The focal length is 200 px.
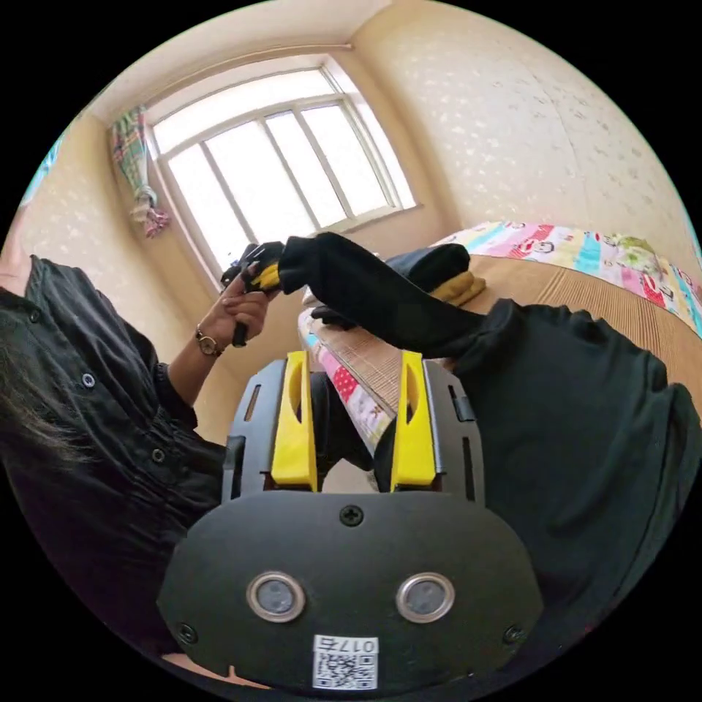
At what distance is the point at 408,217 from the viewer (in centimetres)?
155.3

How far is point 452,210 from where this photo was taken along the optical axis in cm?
148.4

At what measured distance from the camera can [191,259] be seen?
116.3 centimetres

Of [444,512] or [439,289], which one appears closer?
[444,512]

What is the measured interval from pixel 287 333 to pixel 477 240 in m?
1.54

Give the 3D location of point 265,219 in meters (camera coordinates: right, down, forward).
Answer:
(-0.686, -1.106, 1.335)

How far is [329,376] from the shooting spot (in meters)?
0.62

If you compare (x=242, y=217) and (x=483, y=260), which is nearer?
(x=483, y=260)

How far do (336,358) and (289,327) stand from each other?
43.67 inches

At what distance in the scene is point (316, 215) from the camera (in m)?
1.46

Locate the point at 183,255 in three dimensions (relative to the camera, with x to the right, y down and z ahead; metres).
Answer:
(-1.283, -0.783, 1.126)

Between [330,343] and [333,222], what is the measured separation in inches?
53.51

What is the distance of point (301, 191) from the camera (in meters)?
1.31

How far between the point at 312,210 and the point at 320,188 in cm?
23.4

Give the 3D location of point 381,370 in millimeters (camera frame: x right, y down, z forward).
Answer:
(74, 29, 506)

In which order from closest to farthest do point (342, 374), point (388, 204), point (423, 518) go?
point (423, 518), point (342, 374), point (388, 204)

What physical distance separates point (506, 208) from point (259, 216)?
6.329ft

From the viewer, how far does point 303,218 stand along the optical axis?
1423 millimetres

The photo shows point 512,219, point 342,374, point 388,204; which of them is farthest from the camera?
point 388,204

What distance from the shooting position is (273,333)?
1.60 metres

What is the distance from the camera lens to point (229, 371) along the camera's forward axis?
62.87 inches

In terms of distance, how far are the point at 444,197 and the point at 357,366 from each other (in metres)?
1.95
